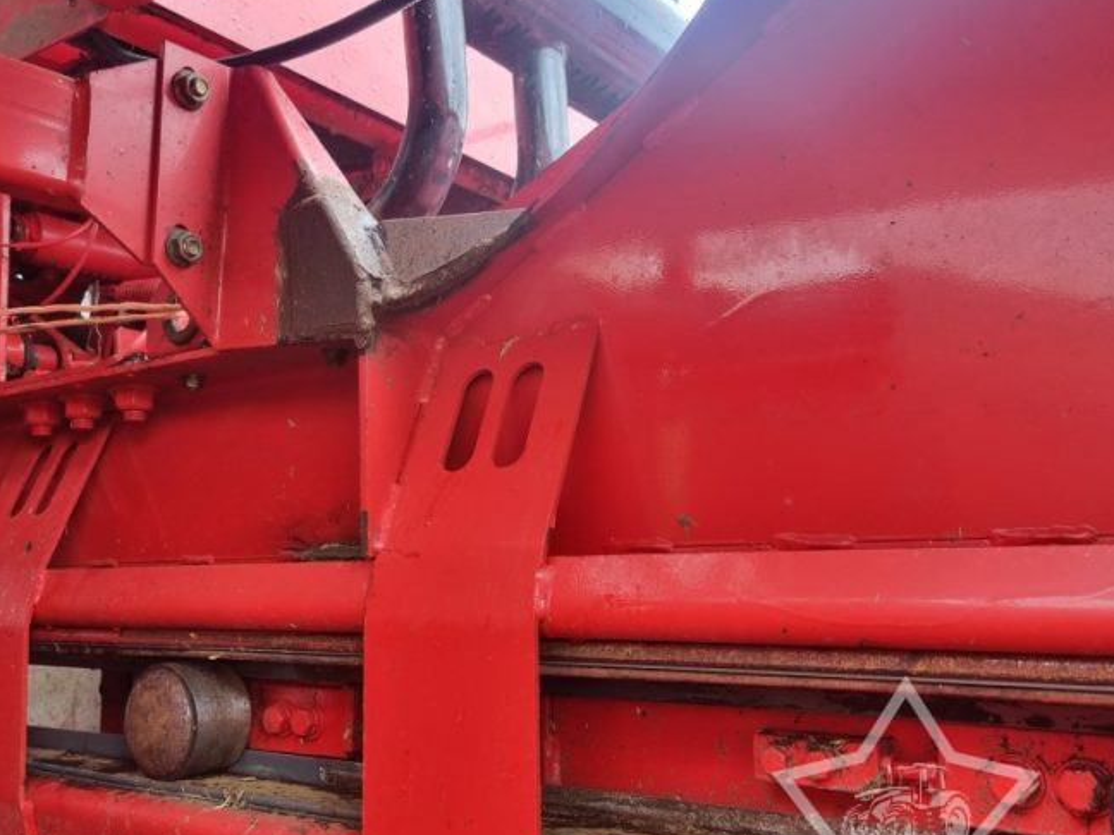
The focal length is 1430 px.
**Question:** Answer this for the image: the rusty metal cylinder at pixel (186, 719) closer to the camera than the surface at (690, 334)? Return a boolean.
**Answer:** False

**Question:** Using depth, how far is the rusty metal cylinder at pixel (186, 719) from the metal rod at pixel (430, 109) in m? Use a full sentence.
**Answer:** The distance from the rusty metal cylinder at pixel (186, 719) to the metal rod at pixel (430, 109) is 0.523 metres.

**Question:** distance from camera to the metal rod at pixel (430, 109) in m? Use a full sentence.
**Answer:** The depth at the metal rod at pixel (430, 109) is 1.150 metres.

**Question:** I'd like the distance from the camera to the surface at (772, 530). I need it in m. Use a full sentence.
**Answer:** The camera is separated from the surface at (772, 530) by 0.757 metres.

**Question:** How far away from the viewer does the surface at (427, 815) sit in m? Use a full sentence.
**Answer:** From the look of it, the surface at (427, 815) is 0.766 metres from the camera.

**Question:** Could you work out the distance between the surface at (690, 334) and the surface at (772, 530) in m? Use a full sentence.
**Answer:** The distance of the surface at (690, 334) from the surface at (772, 530) is about 0.119 metres.

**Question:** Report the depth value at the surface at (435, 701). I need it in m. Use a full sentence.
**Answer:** The surface at (435, 701) appears at a camera distance of 0.771 metres.

